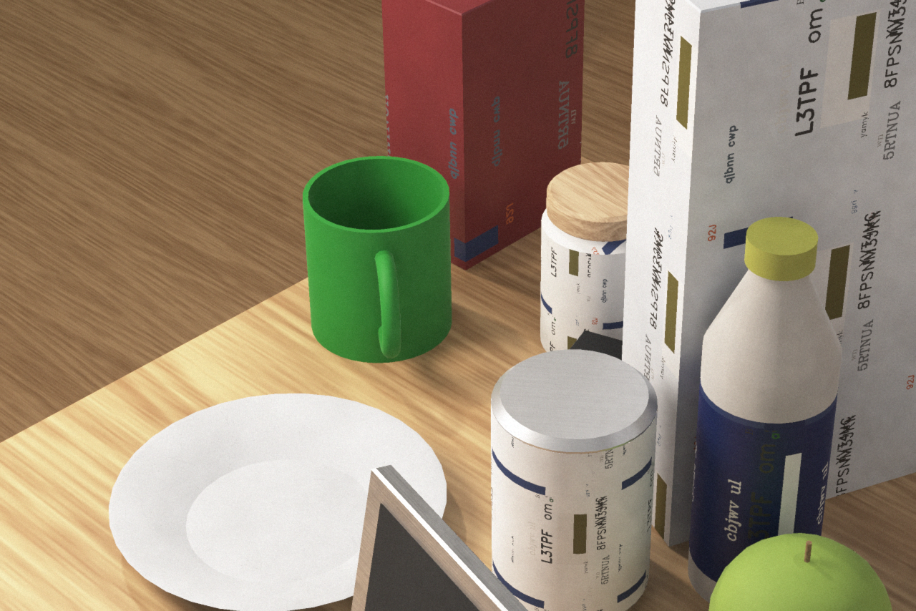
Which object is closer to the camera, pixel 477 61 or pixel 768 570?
pixel 768 570

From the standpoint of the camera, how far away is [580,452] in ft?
2.841

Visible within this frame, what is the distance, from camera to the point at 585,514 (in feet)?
2.907

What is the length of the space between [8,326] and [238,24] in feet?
2.814

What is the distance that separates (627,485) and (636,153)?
148mm

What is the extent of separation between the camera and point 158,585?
0.928 meters

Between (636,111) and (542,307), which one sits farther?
(542,307)

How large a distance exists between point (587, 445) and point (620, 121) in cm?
211.0

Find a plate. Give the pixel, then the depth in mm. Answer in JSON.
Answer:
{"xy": [262, 499], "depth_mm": 1001}

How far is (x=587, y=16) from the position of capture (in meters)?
3.222

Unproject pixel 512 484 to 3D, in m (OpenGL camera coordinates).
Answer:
(0.024, -0.079, -0.893)

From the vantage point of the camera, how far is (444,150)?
1.139 metres

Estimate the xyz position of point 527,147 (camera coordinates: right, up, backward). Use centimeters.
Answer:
(4.0, 9.2, -116.9)

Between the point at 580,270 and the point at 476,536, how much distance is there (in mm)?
156

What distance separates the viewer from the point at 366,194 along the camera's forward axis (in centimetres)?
112.7

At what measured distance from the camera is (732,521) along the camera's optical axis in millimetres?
905

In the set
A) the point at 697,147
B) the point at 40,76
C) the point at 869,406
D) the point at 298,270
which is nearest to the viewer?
the point at 697,147

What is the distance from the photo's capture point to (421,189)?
111.6 cm

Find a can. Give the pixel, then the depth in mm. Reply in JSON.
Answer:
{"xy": [572, 481], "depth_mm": 875}
